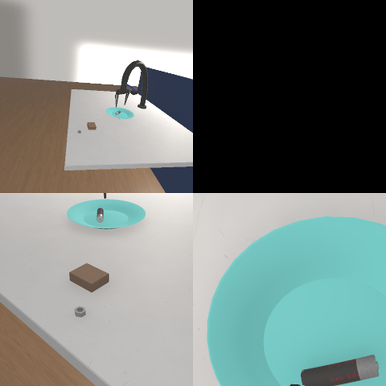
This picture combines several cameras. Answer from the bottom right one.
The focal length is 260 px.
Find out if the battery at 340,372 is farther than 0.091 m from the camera yes
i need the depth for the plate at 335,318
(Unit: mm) 233 mm
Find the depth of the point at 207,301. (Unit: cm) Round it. 26 cm
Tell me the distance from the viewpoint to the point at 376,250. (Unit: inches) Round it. 8 in
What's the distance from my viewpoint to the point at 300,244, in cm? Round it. 21 cm
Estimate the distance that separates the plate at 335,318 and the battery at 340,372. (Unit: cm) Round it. 5 cm
